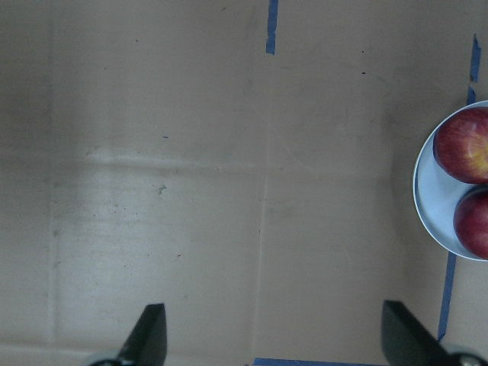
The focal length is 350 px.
Question: Suppose a half-photo thumbnail must include the dark apple at (461, 137). Which half, left or right, should it show?
Answer: right

Question: Which half, bottom or top, does the dark apple at (461, 137) occupy after the frame is given a three-quarter turn clockwise?
Answer: top

